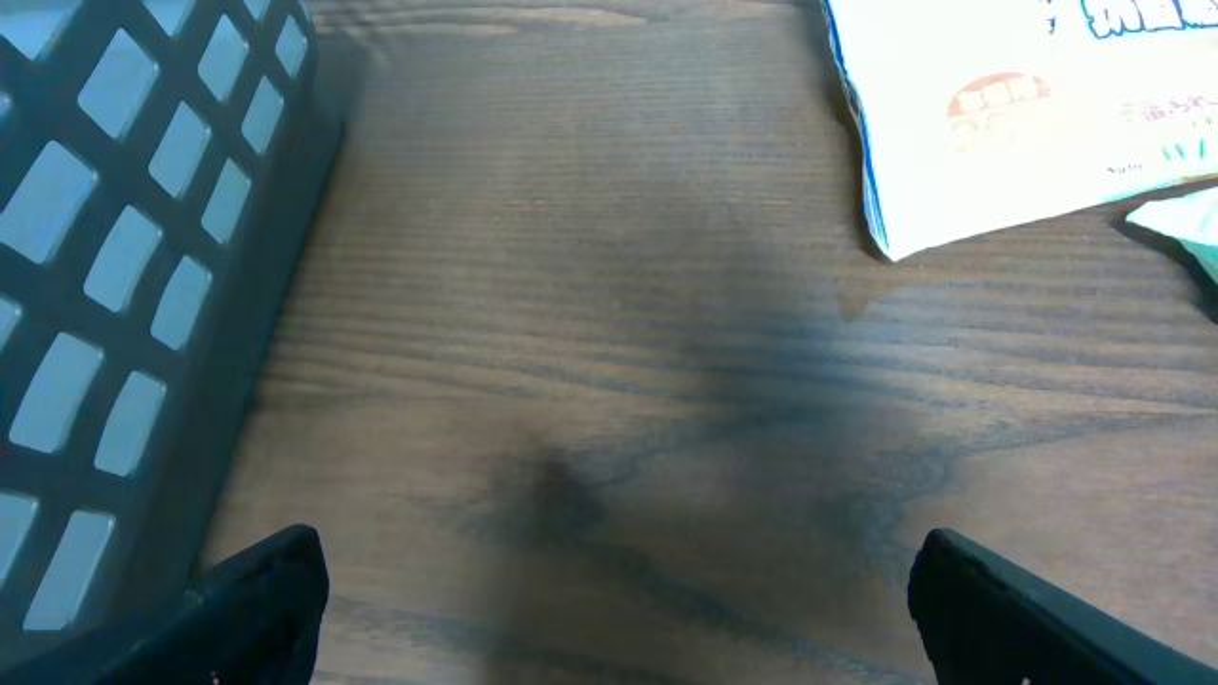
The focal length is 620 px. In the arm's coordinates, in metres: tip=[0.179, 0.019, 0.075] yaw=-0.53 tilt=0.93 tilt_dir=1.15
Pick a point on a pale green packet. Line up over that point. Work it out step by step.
Pale green packet: at (1182, 217)
Where the gripper would land: (650, 603)
Error right in the picture ≈ 0.165 m
Error up in the picture ≈ 0.107 m
Picture right, in the arm's axes = (cos(yaw), sin(yaw)) = (cos(-0.53), sin(-0.53)) = (0.863, -0.506)
Picture up, in the arm's axes = (-sin(yaw), cos(yaw)) = (0.506, 0.863)
Move = error right × picture right + error up × picture up = 0.165 × (0.863, -0.506) + 0.107 × (0.506, 0.863) = (0.197, 0.009) m
Goal = tip + move = (0.179, 0.019) + (0.197, 0.009) = (0.376, 0.028) m
Distance to move = √(0.197² + 0.009²) = 0.197 m
Lined up already (within 0.02 m)? 0.197 ≥ 0.02, so no
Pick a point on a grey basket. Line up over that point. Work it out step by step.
Grey basket: at (172, 132)
Where the gripper would land: (650, 603)
Error right in the picture ≈ -0.120 m
Error up in the picture ≈ 0.109 m
Picture right, in the arm's axes = (cos(yaw), sin(yaw)) = (cos(-0.53), sin(-0.53)) = (0.863, -0.506)
Picture up, in the arm's axes = (-sin(yaw), cos(yaw)) = (0.506, 0.863)
Move = error right × picture right + error up × picture up = -0.120 × (0.863, -0.506) + 0.109 × (0.506, 0.863) = (-0.048, 0.155) m
Goal = tip + move = (0.179, 0.019) + (-0.048, 0.155) = (0.131, 0.174) m
Distance to move = √((-0.048)² + 0.155²) = 0.162 m
Lined up already (within 0.02 m)? 0.162 ≥ 0.02, so no
